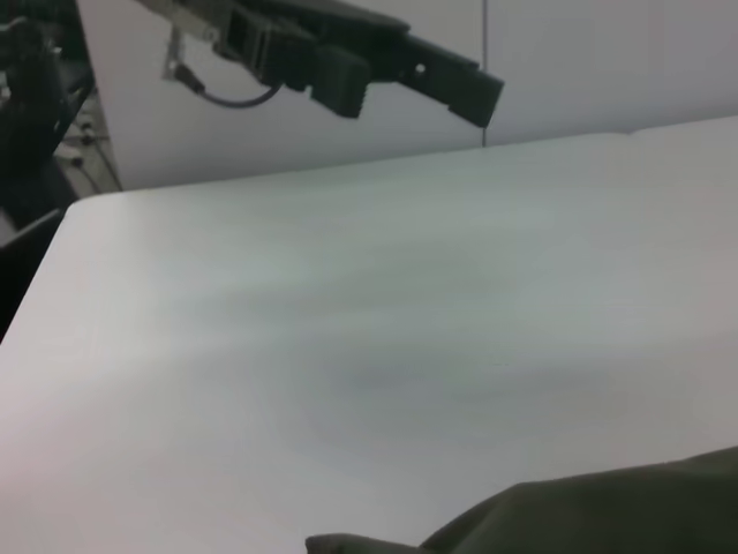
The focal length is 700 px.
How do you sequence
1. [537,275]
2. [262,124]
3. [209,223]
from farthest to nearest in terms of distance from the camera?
[262,124]
[209,223]
[537,275]

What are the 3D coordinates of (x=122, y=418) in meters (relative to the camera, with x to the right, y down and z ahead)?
(-0.130, 0.071, 0.361)

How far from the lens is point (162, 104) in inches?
28.41

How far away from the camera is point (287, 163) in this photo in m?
0.767

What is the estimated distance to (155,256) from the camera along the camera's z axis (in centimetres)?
55.3

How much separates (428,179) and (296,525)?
463mm

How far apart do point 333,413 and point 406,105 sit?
0.490 m

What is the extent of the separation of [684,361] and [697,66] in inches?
22.07

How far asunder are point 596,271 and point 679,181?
0.214 metres

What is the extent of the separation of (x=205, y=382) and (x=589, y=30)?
59.8cm

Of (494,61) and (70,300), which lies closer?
(70,300)

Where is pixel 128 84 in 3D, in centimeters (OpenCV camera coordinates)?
(-24.8, -19.6, 70.8)

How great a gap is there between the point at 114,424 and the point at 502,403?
0.643 ft

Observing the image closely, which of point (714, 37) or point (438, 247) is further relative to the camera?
point (714, 37)

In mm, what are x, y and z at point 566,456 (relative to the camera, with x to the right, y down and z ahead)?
(84, 78, 309)

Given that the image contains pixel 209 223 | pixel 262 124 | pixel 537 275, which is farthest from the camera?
pixel 262 124

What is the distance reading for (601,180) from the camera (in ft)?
2.149

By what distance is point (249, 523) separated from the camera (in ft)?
0.954

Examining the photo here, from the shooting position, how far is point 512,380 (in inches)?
14.45

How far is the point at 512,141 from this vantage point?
80.1 cm

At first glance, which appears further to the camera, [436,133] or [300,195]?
[436,133]

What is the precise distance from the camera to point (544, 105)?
2.599ft

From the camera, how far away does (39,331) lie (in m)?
0.450
